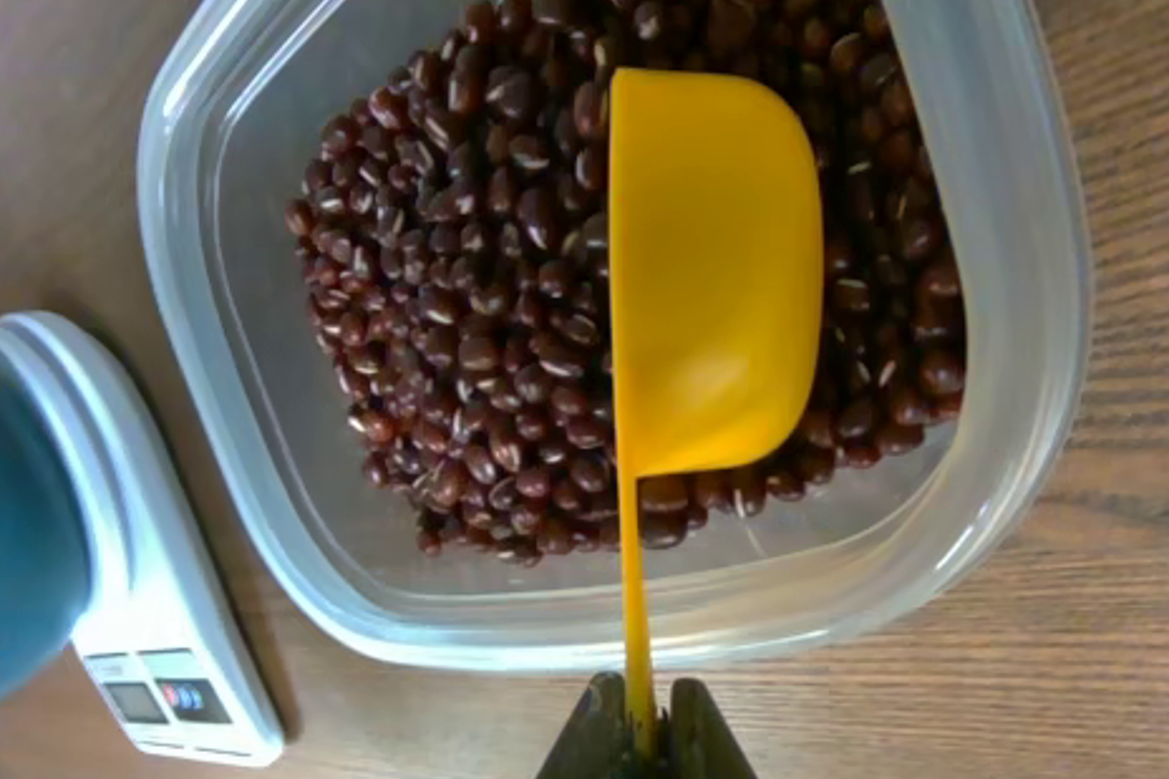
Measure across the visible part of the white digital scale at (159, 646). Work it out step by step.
Actual span: about 21.6 cm
Edges: (23, 313), (208, 760)
Apparent span = sqrt((208 - 23)^2 + (760 - 313)^2) = 484 px
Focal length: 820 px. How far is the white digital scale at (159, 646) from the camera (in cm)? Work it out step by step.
Depth = focal length * actual span / apparent span = 820 * 21.6 / 484 = 36.6 cm
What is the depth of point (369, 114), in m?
0.153
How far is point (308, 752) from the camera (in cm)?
35.4
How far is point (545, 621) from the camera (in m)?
0.128
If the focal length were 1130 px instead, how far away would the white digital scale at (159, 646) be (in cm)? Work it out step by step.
Depth = focal length * actual span / apparent span = 1130 * 21.6 / 484 = 50.4 cm
